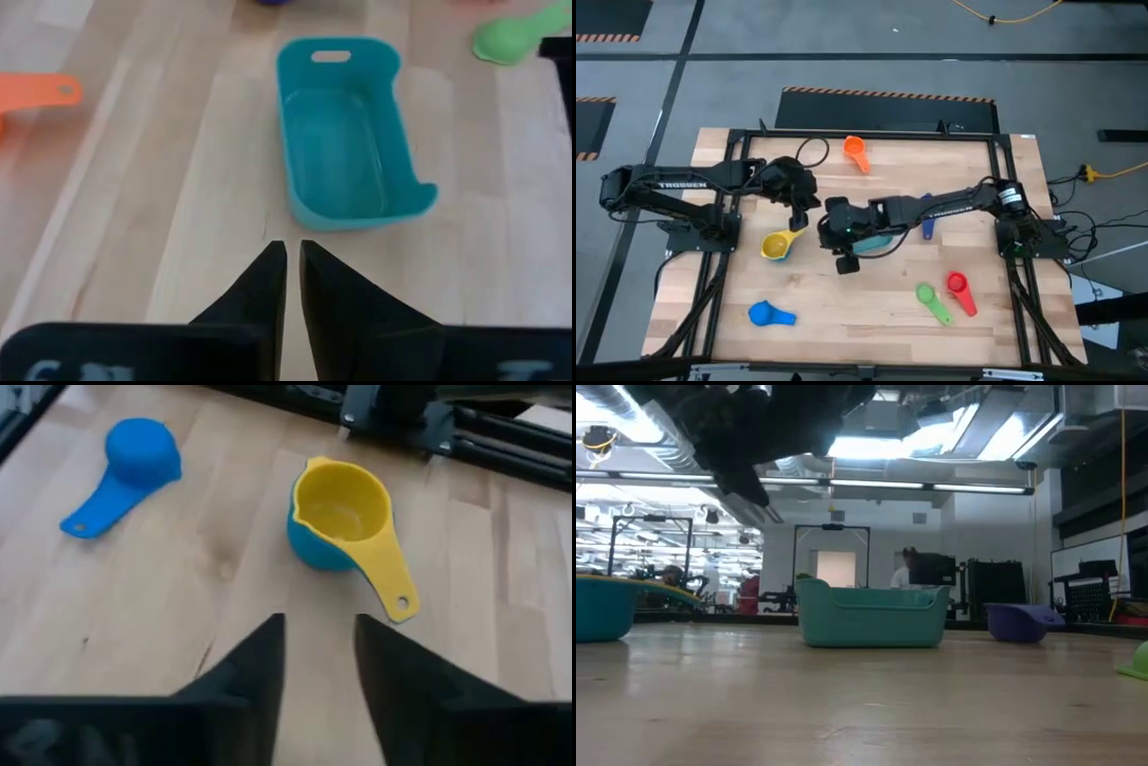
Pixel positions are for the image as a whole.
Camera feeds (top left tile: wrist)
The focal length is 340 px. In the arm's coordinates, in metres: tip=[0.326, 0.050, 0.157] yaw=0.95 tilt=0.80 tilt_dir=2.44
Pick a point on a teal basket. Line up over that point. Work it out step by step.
Teal basket: at (346, 133)
Spot straight below the gripper: (254, 313)
Gap right in the picture ≈ 0.083 m
Gap up in the picture ≈ 0.156 m
Picture right, in the arm's axes = (cos(yaw), sin(yaw)) = (cos(0.95), sin(0.95)) = (0.582, 0.813)
Picture up, in the arm's axes = (-sin(yaw), cos(yaw)) = (-0.813, 0.582)
Move = gap right · picture right + gap up · picture up = 0.083 · (0.582, 0.813) + 0.156 · (-0.813, 0.582) = (-0.079, 0.158) m
New position = tip + move = (0.326, 0.050) + (-0.079, 0.158) = (0.247, 0.208) m
Distance to move = √((-0.079)² + 0.158²) = 0.177 m
Lined up before the move (within 0.02 m)? 0.177 ≥ 0.02, so no
